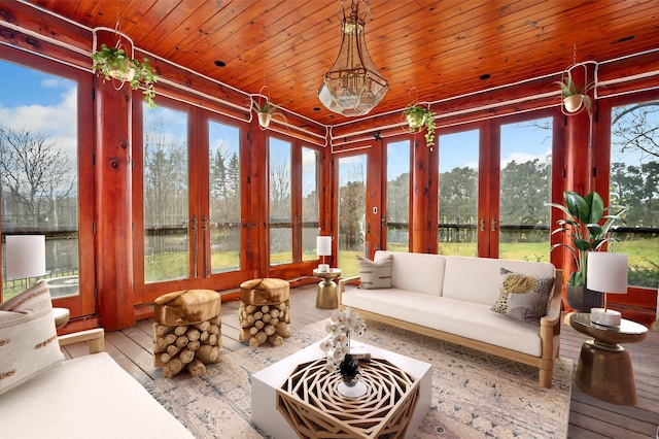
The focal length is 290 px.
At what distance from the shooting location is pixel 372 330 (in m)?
3.25

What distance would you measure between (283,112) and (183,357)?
416cm

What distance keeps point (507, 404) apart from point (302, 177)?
14.6ft

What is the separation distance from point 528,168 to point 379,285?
274cm

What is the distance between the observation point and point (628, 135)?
3473 millimetres

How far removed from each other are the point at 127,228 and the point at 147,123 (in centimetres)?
132

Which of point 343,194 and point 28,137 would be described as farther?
point 343,194

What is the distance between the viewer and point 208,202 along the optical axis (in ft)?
13.3

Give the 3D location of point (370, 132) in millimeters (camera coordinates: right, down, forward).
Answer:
(762, -1631, 5504)

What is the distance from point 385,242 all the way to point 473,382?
3.23 metres

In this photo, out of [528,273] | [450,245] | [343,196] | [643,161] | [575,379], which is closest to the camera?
[575,379]

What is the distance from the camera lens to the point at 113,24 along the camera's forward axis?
2.89 m

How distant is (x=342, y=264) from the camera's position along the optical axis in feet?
19.5

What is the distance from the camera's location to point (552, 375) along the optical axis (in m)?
2.20

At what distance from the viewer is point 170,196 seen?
3.71 metres

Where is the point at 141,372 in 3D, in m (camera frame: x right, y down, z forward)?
(-1.47, 1.20, 2.29)

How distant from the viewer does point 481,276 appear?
2.95 m

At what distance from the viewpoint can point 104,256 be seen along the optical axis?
3.03m

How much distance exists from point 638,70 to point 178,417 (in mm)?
5484

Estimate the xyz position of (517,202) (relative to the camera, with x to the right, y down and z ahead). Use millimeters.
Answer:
(2655, -240, 4148)

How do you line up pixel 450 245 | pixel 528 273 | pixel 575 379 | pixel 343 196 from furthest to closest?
pixel 343 196 → pixel 450 245 → pixel 528 273 → pixel 575 379

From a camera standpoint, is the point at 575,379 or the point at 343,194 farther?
the point at 343,194

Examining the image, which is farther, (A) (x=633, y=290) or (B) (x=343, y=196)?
(B) (x=343, y=196)
